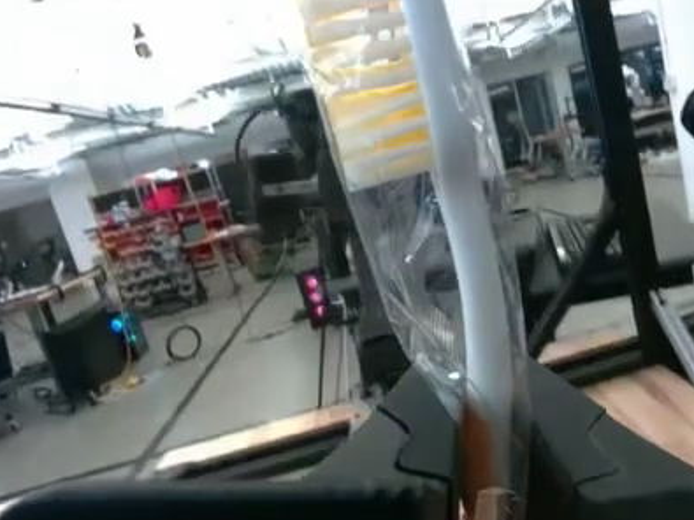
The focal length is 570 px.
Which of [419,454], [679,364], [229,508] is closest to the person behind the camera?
[229,508]

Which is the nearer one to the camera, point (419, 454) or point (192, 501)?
point (192, 501)

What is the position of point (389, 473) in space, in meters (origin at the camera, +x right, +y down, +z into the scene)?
(0.005, 0.023, 0.060)

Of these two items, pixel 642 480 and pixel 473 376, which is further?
pixel 473 376

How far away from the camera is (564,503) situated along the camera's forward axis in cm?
6.0

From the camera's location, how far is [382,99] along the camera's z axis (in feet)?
0.274

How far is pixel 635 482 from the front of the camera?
5.4 cm

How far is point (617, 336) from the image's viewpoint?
82.4 cm

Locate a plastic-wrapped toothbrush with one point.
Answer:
[426,206]

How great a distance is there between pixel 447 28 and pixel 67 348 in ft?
14.089

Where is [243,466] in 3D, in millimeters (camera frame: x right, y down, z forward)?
(-144, 294, 829)

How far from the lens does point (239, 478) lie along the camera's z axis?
2.648 ft

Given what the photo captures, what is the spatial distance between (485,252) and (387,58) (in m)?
0.032

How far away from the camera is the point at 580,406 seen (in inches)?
2.86

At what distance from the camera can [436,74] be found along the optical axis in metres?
0.079

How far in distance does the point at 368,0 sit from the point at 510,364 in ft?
0.185

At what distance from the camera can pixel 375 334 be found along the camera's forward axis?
784mm
